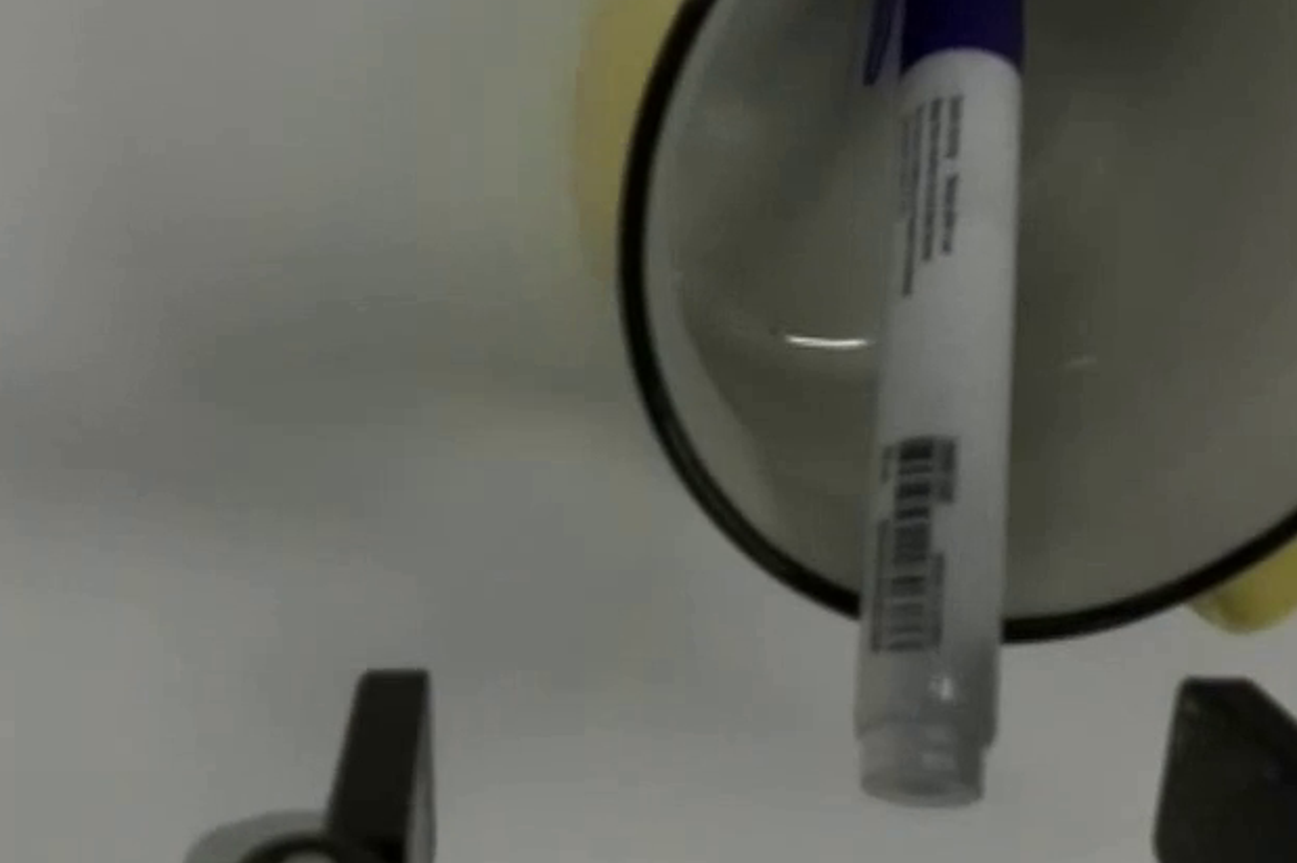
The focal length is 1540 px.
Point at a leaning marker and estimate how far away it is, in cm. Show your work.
Pixel: (950, 325)
Endpoints: (885, 323), (1013, 326)
Span in pixels = sqrt((1013 - 885)^2 + (326 - 323)^2) = 128 px
True span: about 1.4 cm
Depth = focal length * true span / span in pixels = 1540 * 1.4 / 128 = 16.8 cm
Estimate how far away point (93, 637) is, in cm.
26.5
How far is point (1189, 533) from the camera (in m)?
0.183
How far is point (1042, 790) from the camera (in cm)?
29.7
